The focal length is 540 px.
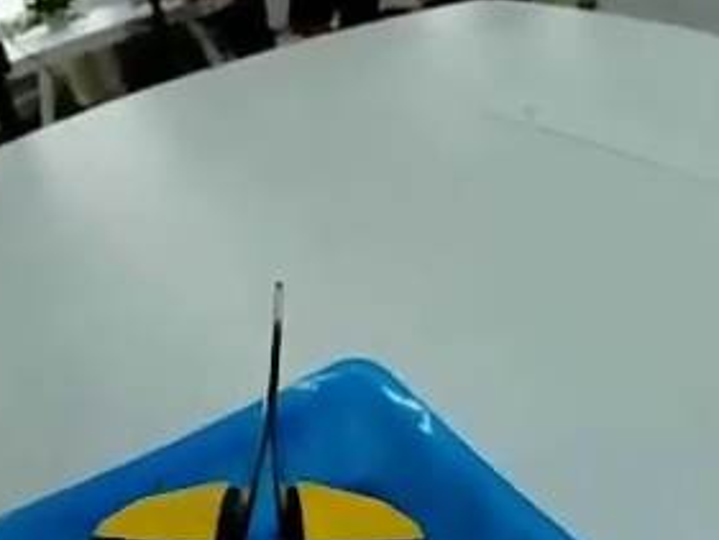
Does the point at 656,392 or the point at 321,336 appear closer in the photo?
the point at 656,392

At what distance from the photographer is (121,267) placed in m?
0.307

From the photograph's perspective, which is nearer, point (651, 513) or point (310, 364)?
point (651, 513)

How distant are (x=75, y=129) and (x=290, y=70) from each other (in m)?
0.286

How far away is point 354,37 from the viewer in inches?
31.36

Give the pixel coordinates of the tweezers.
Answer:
(272, 387)

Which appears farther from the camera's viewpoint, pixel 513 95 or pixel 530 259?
pixel 513 95

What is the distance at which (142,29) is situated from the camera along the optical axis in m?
1.730

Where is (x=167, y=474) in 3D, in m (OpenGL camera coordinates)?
(-0.049, -0.056, -0.130)

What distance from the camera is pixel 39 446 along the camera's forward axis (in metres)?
0.192

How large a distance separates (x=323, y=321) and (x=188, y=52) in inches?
85.16

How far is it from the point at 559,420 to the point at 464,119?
0.318m

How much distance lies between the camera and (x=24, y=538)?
0.107m

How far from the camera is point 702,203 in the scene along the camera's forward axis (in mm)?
303

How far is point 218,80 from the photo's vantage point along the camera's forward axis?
664mm

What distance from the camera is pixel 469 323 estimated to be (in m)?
0.243

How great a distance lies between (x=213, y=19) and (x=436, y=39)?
5.402 feet

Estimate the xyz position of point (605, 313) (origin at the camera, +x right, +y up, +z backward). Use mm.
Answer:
(117, -22, -237)
